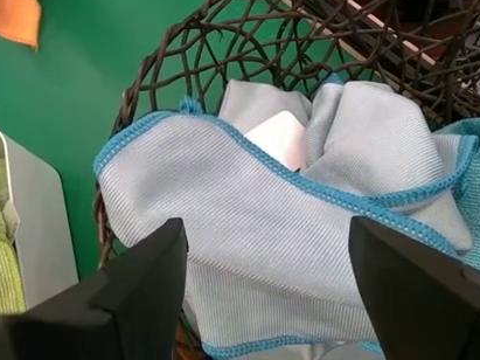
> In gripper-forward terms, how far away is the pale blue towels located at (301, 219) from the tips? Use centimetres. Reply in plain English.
Approximately 5.1 cm.
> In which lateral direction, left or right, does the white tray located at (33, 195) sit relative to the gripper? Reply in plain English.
Left, I think.
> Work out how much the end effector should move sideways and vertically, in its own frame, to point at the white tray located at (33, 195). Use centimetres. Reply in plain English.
Move 15.3 cm to the left and 5.2 cm down.
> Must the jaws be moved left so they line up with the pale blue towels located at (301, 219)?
no
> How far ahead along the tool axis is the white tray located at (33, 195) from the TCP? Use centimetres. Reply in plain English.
15.3 cm more.
